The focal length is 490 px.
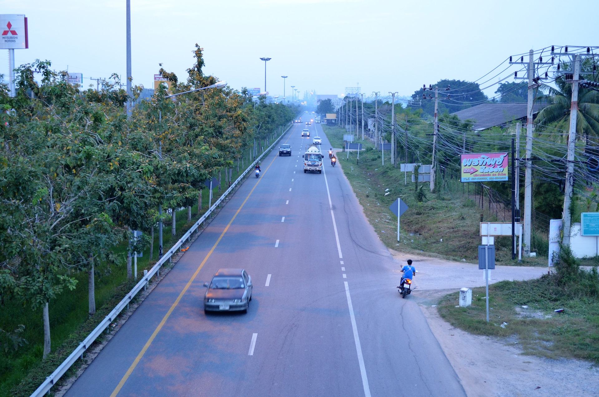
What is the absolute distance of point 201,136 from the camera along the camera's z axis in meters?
25.7

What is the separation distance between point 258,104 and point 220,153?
4014 centimetres

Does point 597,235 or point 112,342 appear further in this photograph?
point 597,235

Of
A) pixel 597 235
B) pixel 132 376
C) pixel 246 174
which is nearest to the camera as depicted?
pixel 132 376

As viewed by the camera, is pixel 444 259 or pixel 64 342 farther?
pixel 444 259

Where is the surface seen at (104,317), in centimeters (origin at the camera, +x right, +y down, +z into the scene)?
(-576, 351, 1436)

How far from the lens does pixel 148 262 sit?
2156 cm

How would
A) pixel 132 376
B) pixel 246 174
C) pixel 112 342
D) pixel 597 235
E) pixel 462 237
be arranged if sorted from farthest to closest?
pixel 246 174 → pixel 462 237 → pixel 597 235 → pixel 112 342 → pixel 132 376

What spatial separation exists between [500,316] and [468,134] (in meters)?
30.8

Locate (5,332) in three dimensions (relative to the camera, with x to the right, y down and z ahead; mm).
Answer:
(-7283, 3311, 12078)

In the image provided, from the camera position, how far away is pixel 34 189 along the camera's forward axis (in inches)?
400

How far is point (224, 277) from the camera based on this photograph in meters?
15.8

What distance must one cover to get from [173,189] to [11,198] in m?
11.2

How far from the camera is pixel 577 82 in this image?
19344 mm

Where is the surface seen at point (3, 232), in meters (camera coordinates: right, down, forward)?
(-5.75, 0.66, 9.48)

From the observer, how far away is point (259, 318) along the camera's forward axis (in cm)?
1479

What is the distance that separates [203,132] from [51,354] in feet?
54.0

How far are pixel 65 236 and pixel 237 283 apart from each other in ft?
18.0

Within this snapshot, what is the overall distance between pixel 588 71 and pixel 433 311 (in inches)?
1102

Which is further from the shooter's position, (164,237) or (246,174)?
(246,174)

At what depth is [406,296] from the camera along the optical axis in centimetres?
1741

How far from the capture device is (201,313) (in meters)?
15.2

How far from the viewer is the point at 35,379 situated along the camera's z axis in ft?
34.8
